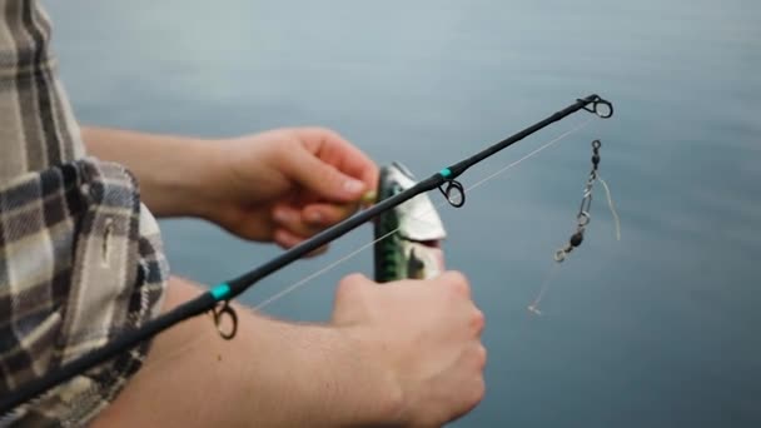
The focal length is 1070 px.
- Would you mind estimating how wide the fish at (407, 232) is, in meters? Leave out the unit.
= 0.059
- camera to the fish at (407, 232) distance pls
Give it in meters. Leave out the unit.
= 0.903
